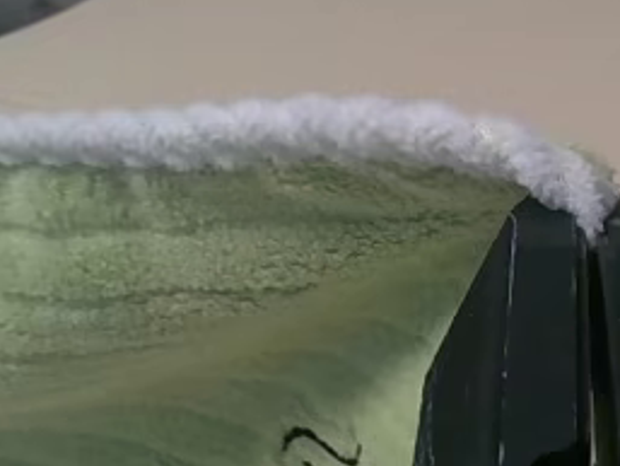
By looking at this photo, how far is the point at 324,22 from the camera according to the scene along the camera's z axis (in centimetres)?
75.6

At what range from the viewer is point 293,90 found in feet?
2.138

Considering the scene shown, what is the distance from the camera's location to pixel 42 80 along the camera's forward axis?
0.754 metres

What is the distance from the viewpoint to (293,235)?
0.163m

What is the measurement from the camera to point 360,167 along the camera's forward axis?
0.483 feet

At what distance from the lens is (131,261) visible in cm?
18.0
